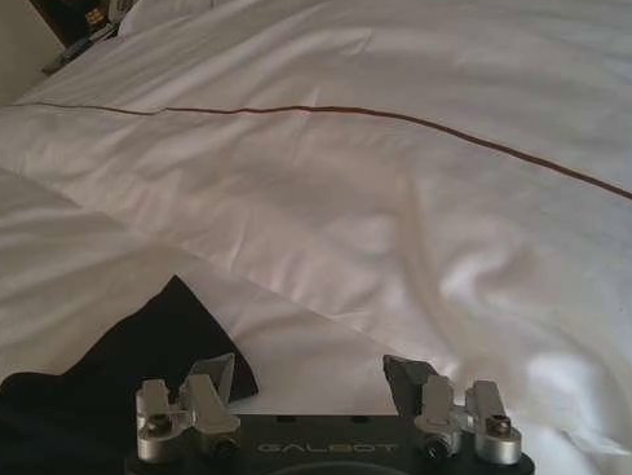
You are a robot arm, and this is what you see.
What is the depth separation between the black T-shirt at <47, 460> and pixel <137, 66>, the farther of the two? The distance from the camera to pixel <137, 66> minus the distance to the black T-shirt at <47, 460> comes out to 580mm.
What's the distance to pixel <100, 33> from the camera position? The distance between the lens and pixel <100, 33> is 2161mm.
how far past pixel <264, 184> is pixel <5, 166>, depth-wise Relative to the camera, pixel <5, 166> is deeper than pixel <264, 184> by 709mm.
Judging from the image, how far is pixel <137, 66> from the black T-shirt at <47, 460>? Pixel <137, 66> and the black T-shirt at <47, 460> sit about 786mm from each other.
